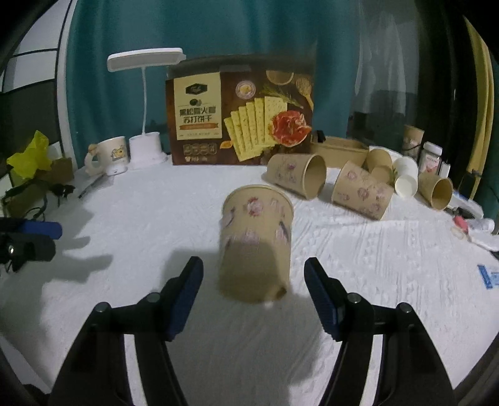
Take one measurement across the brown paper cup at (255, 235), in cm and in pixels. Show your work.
Actual span ≈ 10.4 cm
Edges: (252, 303), (259, 184)
Span in pixels = sqrt((259 - 252)^2 + (303 - 184)^2) = 119 px
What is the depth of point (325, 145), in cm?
40.8
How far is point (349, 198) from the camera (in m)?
0.251
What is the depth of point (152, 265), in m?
0.181
